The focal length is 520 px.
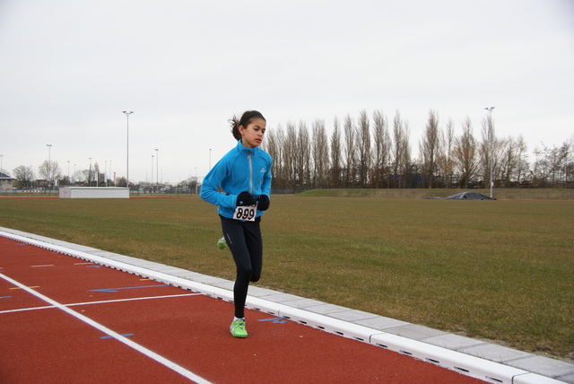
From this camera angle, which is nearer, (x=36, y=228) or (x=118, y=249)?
(x=118, y=249)

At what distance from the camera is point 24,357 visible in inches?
173

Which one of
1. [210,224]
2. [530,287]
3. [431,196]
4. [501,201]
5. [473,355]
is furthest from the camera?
[431,196]

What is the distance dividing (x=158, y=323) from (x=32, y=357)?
4.55 ft

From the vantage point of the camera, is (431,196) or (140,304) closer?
(140,304)

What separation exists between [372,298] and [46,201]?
169ft

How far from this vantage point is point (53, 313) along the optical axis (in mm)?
5949

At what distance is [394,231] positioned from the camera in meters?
17.5

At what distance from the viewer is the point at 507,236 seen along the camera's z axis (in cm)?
1639

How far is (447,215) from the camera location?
27484mm

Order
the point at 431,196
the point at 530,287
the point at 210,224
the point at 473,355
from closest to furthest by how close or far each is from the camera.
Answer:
the point at 473,355 → the point at 530,287 → the point at 210,224 → the point at 431,196

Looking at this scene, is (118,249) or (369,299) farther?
(118,249)

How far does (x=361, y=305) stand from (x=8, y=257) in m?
8.06

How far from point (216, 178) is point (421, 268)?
227 inches

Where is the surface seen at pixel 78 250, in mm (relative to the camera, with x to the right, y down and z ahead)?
(-4601, 1296, 11531)

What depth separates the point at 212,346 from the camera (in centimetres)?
473

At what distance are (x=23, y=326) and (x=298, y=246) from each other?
8265 mm

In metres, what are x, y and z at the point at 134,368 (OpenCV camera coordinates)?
(-1.20, 1.40, 4.14)

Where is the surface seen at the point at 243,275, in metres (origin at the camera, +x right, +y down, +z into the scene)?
(-0.42, 0.81, 5.04)

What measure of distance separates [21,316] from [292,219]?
18.4 meters

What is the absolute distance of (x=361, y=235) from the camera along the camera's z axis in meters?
16.2

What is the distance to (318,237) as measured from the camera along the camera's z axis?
15523mm

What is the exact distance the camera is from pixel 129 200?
5659 centimetres
